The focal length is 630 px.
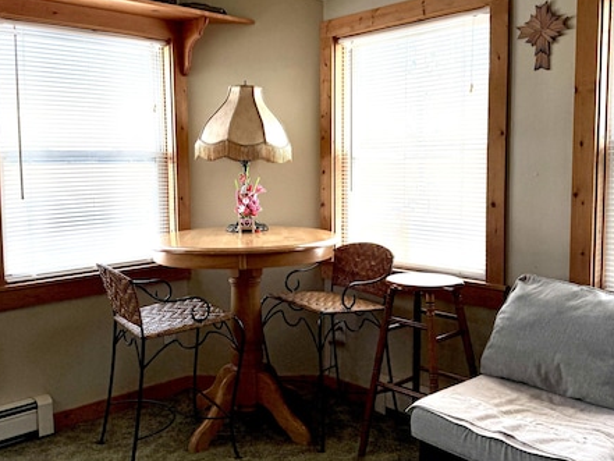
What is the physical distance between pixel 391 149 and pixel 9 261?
79.3 inches

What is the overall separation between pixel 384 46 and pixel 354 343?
166cm

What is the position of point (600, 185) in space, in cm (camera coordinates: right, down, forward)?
(121, -18, 262)

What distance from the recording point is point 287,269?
3.70m

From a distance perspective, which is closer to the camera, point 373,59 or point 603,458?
point 603,458

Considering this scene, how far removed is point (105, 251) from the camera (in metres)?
3.24

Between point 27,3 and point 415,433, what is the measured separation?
99.0 inches

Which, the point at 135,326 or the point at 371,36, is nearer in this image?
the point at 135,326

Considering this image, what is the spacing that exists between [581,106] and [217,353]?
228 cm

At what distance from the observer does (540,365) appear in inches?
92.0

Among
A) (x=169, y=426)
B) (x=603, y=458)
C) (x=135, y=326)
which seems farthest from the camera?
(x=169, y=426)

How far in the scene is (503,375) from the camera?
245cm

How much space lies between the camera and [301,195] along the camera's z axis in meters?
3.72

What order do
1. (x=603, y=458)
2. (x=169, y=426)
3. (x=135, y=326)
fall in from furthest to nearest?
(x=169, y=426)
(x=135, y=326)
(x=603, y=458)

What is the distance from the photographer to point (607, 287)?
2.66m

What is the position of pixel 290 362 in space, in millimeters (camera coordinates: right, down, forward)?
(-101, 786, 3763)

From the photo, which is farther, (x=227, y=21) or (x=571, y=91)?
(x=227, y=21)

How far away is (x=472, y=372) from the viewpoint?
275 centimetres

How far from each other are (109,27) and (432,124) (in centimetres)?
171

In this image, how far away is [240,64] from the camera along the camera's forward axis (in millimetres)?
3510

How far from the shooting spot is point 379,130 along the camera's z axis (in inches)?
136

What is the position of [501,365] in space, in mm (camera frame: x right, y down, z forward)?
(745, 516, 2454)

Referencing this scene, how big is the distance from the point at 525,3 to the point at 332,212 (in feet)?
5.02
